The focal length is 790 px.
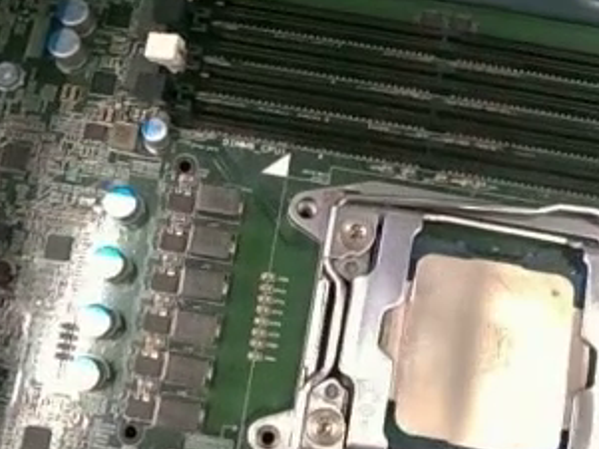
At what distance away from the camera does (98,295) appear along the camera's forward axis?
0.191 m

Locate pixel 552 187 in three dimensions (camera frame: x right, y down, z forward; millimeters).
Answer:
(64, -9, 200)

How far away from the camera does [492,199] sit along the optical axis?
0.652 ft

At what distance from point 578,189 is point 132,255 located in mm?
112

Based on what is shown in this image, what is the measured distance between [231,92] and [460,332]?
82mm

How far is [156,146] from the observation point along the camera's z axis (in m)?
0.195

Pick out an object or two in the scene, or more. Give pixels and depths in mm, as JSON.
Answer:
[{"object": "cpu cover", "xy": [339, 291], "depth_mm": 190}]

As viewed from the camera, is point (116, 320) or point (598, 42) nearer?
point (116, 320)

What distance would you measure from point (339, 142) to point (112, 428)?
8.8cm

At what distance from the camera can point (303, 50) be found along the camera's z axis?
202 millimetres

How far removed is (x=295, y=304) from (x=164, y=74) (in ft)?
0.207

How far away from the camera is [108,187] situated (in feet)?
0.645

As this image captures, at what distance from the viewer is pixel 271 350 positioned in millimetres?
190

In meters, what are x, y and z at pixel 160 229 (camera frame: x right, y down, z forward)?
(-0.034, 0.001, 0.195)

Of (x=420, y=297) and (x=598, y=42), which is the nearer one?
(x=420, y=297)

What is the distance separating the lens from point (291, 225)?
196mm

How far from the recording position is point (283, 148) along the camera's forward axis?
0.657ft
